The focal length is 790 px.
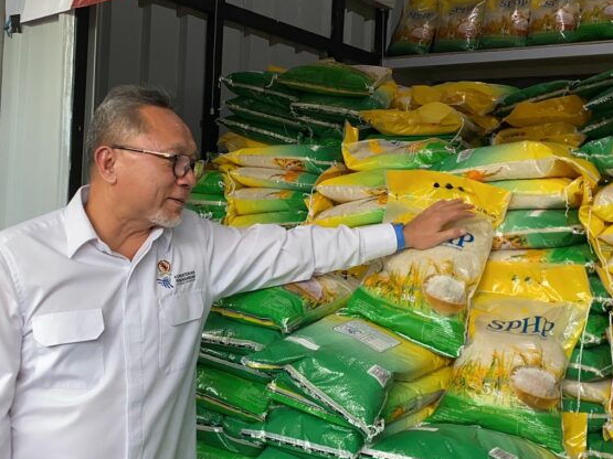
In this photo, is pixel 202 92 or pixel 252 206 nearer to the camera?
pixel 252 206

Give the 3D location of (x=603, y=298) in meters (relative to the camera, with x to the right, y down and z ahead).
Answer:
(0.65, 0.15, 1.72)

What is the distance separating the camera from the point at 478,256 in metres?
1.79

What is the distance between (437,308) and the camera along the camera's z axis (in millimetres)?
1746

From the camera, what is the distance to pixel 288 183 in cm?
235

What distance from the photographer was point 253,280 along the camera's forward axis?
6.06 feet

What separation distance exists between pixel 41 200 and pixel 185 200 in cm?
61

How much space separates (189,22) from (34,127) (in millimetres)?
1076

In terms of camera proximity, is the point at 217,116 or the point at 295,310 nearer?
the point at 295,310

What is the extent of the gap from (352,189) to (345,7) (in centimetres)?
188

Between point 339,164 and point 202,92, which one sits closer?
point 339,164

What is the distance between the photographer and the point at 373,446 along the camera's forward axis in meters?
1.57

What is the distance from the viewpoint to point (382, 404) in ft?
5.16

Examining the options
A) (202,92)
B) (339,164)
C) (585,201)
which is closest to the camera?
(585,201)

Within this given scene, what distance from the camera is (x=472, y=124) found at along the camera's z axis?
8.14 feet

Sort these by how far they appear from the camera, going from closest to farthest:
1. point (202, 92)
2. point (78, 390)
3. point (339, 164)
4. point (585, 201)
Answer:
1. point (78, 390)
2. point (585, 201)
3. point (339, 164)
4. point (202, 92)

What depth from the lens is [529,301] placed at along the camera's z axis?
1753 millimetres

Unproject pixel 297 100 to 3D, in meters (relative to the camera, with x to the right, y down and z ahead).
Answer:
(-0.03, -0.44, 2.69)

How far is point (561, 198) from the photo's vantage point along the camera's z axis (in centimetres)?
178

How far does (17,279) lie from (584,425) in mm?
1171

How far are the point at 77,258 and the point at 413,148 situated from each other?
3.23ft

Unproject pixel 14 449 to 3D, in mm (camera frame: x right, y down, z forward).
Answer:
(-551, 417, 1488)

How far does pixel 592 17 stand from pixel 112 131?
2422 millimetres
